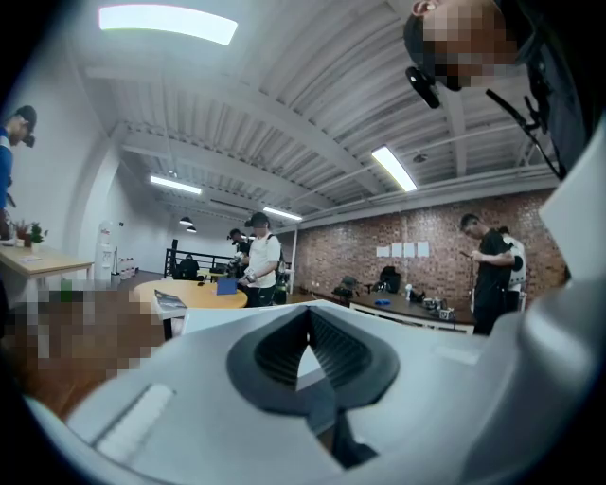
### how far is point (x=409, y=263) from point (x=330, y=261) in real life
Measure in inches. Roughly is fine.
Around 78 inches.

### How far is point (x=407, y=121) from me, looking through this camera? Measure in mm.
Roughly 1218 millimetres.

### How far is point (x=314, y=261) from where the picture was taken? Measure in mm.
About 4281 millimetres from the camera.

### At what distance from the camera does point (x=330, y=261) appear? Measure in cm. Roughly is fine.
Roughly 381 centimetres.

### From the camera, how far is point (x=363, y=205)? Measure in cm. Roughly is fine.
It's 307 centimetres away.

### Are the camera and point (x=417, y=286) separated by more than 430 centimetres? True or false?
false

